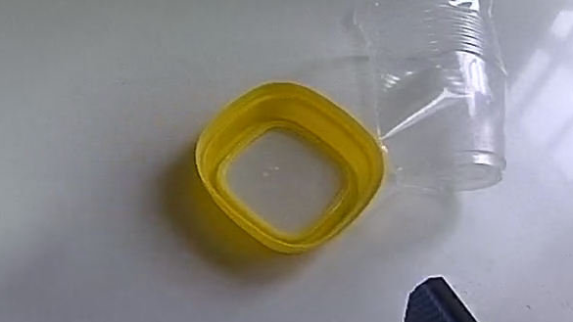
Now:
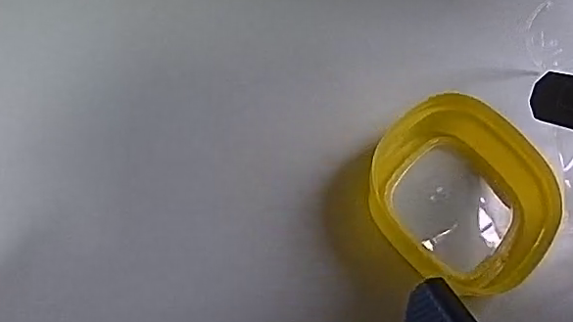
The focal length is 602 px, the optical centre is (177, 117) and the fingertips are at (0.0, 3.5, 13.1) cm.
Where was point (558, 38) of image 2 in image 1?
[374, 23]
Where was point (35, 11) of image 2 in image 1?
out of view
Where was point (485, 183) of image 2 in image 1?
[319, 157]
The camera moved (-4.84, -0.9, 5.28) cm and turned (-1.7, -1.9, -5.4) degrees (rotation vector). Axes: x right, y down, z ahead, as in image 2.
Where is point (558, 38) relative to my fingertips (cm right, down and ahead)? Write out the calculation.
In image 1: (374, 23)
Lens distortion: too large to triangulate
Depth by eye ≈ 26.1 cm
Right of the camera ≈ 19.5 cm
Down from the camera ≈ -4.0 cm
From the fingertips = (right, down, depth) - fingertips = (19.5, -4.0, 26.1) - (0.0, 3.5, 13.1) = (19.5, -7.5, 13.0) cm
If I closed now, would that point be between the fingertips? no
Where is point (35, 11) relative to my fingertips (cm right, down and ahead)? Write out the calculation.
In image 1: out of view, so can't triangulate
Depth by eye ≈ 24.1 cm
Right of the camera ≈ -5.9 cm
Down from the camera ≈ -4.4 cm
From the fingertips = (right, down, depth) - fingertips = (-5.9, -4.4, 24.1) - (0.0, 3.5, 13.1) = (-5.9, -7.9, 11.0) cm
If I closed now, would that point be between the fingertips? no
